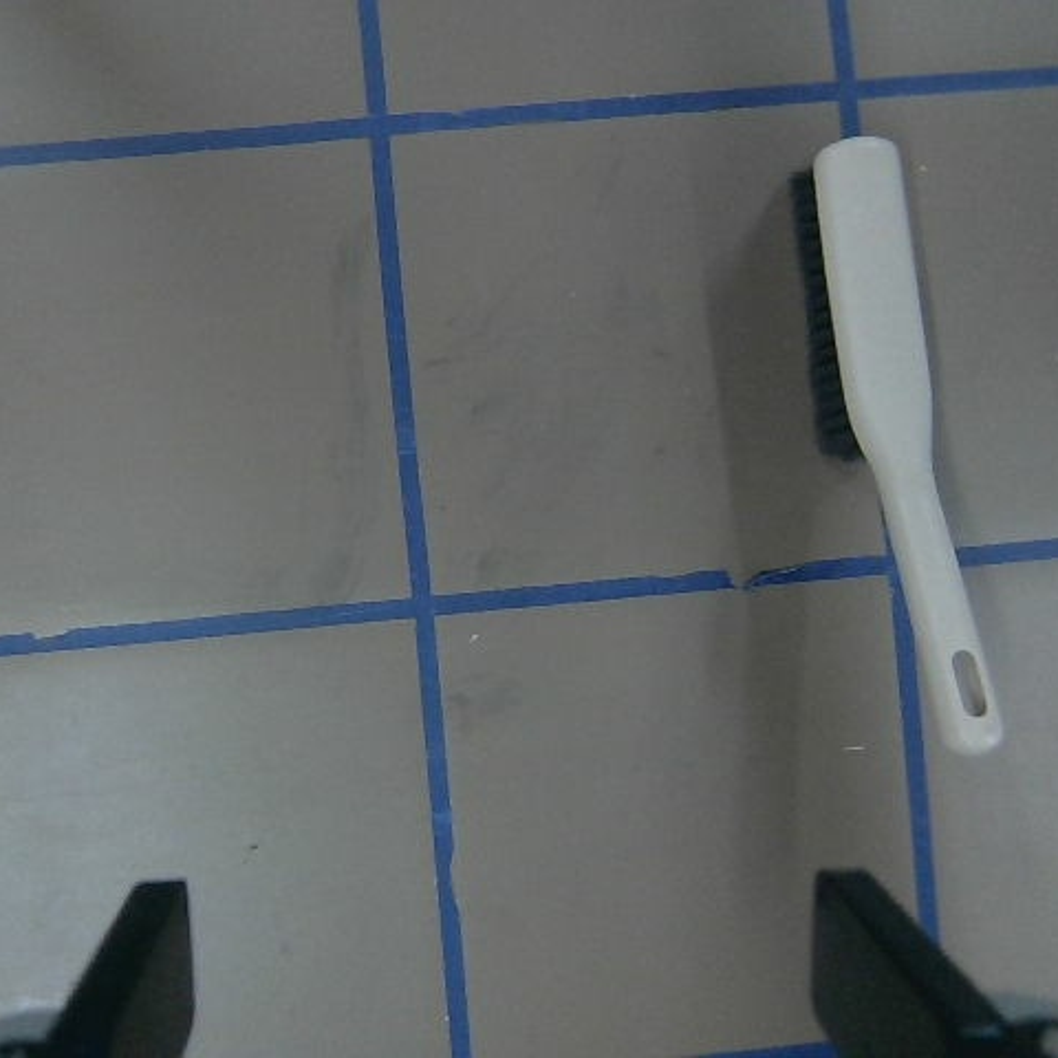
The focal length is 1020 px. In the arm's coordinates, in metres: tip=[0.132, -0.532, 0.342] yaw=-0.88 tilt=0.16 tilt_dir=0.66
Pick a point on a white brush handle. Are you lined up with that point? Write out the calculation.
White brush handle: pixel (869, 263)
Spot straight below the gripper: (446, 692)
Gap right in the image ≈ 0.196 m
Gap up in the image ≈ 0.198 m
Image right, in the arm's axes = (cos(yaw), sin(yaw)) = (cos(-0.88), sin(-0.88)) = (0.637, -0.771)
Image up, in the arm's axes = (-sin(yaw), cos(yaw)) = (0.771, 0.637)
Move = gap right × image right + gap up × image up = 0.196 × (0.637, -0.771) + 0.198 × (0.771, 0.637) = (0.278, -0.025) m
New position = tip + move = (0.132, -0.532) + (0.278, -0.025) = (0.410, -0.557) m
Length of the move = √(0.278² + (-0.025)²) = 0.279 m
Lined up (within 0.02 m)? 0.279 ≥ 0.02, so no
